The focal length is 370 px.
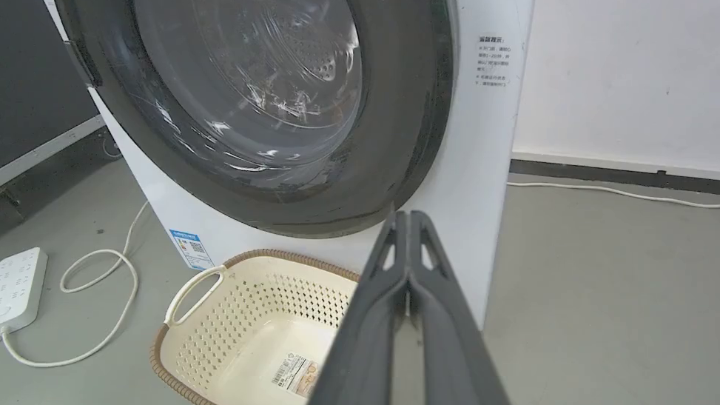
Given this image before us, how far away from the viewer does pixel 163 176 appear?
0.626 metres

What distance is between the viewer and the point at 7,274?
0.864 metres

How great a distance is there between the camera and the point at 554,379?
0.539 m

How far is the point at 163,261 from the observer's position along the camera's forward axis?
2.871 ft

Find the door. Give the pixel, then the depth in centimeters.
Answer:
(253, 72), 48.5 centimeters

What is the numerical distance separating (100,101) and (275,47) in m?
0.308

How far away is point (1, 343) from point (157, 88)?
0.657 meters

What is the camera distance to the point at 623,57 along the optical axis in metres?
0.710

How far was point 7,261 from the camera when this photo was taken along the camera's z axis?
904 millimetres

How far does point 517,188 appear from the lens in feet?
3.011

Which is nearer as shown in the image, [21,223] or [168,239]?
[168,239]

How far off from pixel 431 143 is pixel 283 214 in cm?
24.6

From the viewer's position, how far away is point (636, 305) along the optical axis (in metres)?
0.610

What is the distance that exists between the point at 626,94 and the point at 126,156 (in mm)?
1002

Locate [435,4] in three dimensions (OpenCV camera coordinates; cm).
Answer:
(5.8, -15.5, 27.6)

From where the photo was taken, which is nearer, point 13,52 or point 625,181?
point 625,181

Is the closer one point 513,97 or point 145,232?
point 513,97

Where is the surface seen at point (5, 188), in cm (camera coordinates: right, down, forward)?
(-94.8, -3.8, 102.7)
